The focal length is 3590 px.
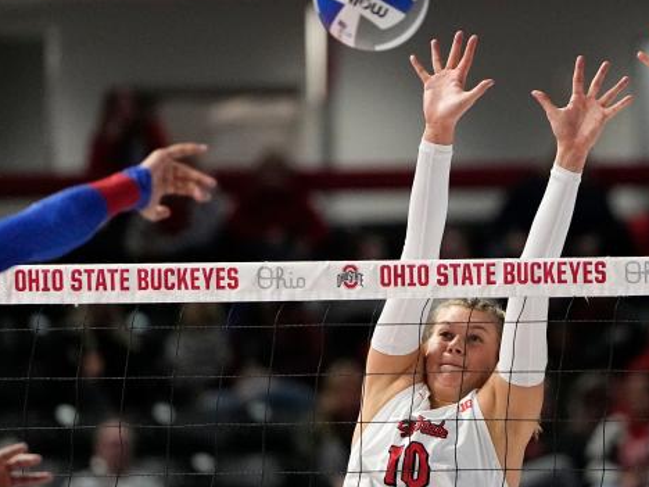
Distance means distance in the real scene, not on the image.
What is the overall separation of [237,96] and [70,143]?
181 cm

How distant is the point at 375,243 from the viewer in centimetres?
2343

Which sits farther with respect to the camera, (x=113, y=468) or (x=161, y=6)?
(x=161, y=6)

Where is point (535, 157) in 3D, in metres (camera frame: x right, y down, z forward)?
(1.81, -0.74, 30.76)

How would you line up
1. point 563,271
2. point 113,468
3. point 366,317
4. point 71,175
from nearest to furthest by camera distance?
point 563,271 < point 113,468 < point 366,317 < point 71,175

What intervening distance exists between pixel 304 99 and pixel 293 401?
9156 mm

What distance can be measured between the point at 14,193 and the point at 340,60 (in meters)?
4.43

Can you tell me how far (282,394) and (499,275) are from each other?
12031mm

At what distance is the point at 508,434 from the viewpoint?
10.7 meters

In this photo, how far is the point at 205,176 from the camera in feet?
27.5

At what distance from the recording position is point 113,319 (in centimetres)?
2318

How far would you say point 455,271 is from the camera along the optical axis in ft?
35.3

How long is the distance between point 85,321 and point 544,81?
29.1ft

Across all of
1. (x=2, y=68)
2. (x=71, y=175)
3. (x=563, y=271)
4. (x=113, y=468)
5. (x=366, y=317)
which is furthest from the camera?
(x=2, y=68)

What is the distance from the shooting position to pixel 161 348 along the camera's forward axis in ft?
79.5

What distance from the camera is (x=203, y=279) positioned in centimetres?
1115

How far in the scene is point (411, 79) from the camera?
103 ft

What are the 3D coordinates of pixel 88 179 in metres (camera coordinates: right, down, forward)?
(-1.70, -0.46, 25.82)

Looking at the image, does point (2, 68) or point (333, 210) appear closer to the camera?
point (333, 210)

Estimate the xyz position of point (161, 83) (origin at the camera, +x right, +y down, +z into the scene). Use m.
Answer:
(-1.40, -1.37, 30.90)

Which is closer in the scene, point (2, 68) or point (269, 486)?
point (269, 486)

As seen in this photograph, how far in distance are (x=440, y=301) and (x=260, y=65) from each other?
19109 millimetres

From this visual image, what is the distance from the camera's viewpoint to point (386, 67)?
102 ft
